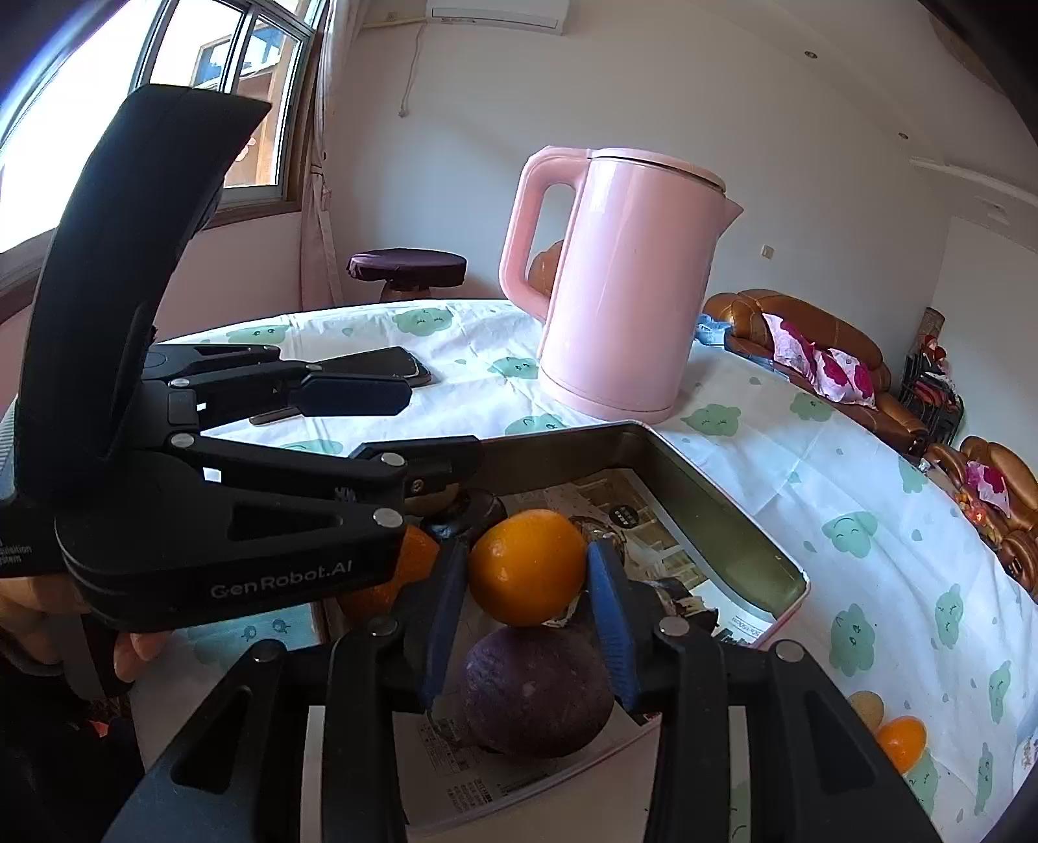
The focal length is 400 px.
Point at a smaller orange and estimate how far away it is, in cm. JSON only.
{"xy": [527, 566], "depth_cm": 10.9}
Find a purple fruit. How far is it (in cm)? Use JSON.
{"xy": [538, 695], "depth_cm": 9.4}
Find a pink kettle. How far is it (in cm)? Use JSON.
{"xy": [650, 218], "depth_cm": 25.4}
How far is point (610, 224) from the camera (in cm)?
27.2
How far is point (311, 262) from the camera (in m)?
1.770
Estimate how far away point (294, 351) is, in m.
0.317
